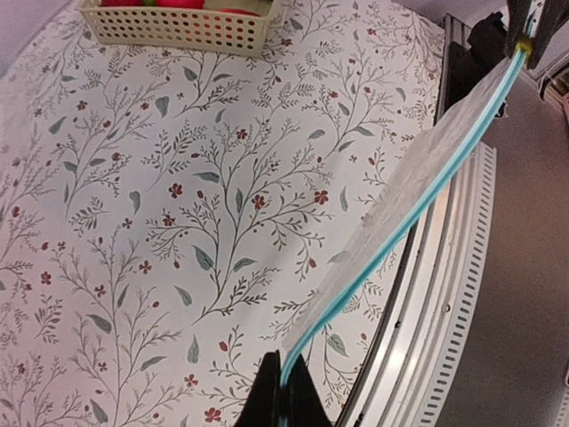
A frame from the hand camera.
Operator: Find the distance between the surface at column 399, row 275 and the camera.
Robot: Roughly 342 millimeters.
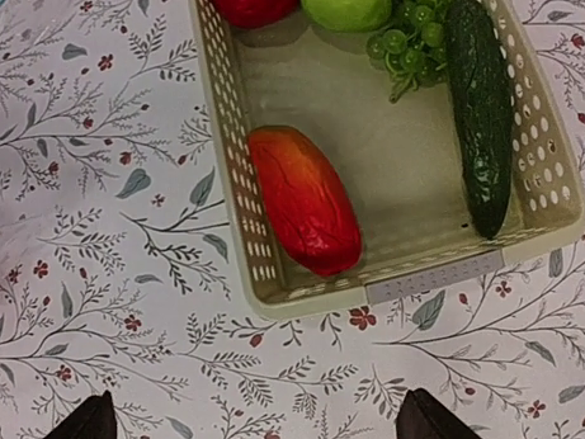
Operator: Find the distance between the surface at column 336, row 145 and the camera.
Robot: Roughly 321 millimeters.
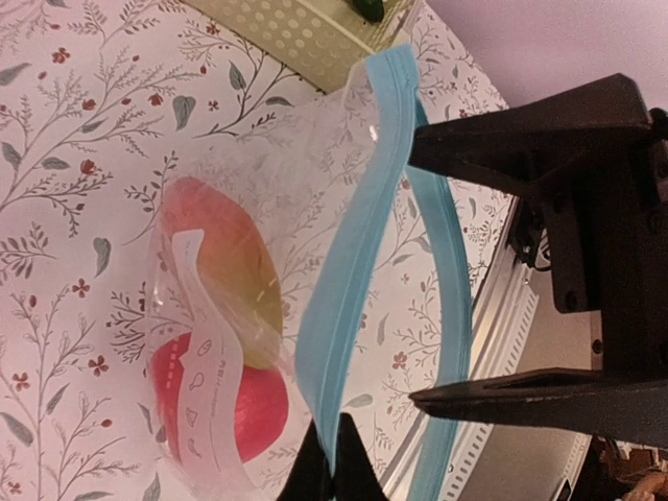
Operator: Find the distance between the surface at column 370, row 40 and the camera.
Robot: Roughly 367 millimeters.
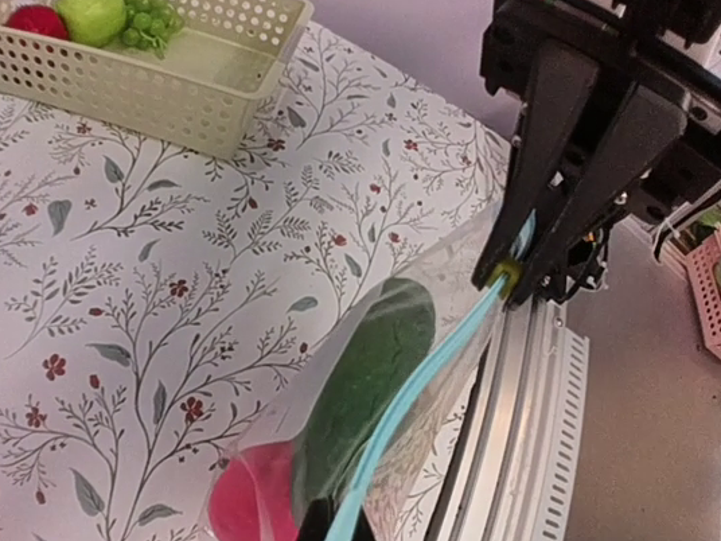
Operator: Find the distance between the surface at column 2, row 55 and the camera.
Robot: Roughly 283 millimeters.
